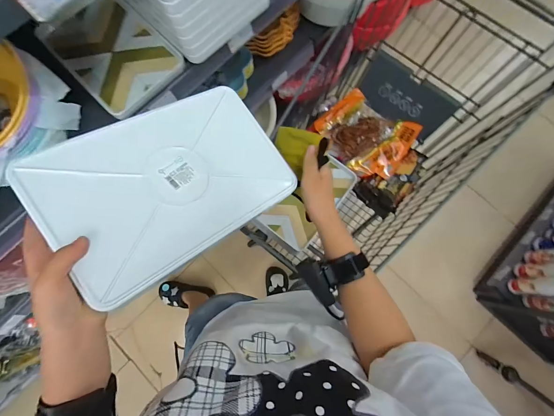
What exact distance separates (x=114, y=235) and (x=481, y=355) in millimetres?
1612

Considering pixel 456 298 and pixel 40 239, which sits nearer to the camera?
pixel 40 239

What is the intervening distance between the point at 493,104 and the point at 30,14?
2.988 feet

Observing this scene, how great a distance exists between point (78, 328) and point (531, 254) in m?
1.583

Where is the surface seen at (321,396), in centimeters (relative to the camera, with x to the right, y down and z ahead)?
(3.5, 14.7, 20.8)

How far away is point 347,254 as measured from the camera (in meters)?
0.366

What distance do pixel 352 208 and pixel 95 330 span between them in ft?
2.601

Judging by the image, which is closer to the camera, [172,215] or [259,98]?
[172,215]

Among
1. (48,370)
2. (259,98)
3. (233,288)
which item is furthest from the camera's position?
(233,288)

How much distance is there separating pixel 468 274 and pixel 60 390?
1.552 metres

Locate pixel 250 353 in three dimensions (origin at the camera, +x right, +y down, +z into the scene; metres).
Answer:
(-0.029, 0.164, 0.299)

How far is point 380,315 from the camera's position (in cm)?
34.4

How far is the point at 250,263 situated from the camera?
1.257 metres

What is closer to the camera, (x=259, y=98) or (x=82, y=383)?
(x=82, y=383)

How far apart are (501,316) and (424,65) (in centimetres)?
130.2

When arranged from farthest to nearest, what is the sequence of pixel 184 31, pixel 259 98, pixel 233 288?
pixel 233 288, pixel 259 98, pixel 184 31

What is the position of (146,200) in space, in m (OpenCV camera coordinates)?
(-0.155, -0.009, 0.316)

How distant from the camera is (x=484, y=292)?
50.88 inches

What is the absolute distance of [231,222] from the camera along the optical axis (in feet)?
1.101

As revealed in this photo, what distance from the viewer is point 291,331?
35.4 centimetres

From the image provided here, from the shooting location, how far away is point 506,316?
50.83 inches

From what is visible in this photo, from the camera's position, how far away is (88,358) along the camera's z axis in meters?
0.274

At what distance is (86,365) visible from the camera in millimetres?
272
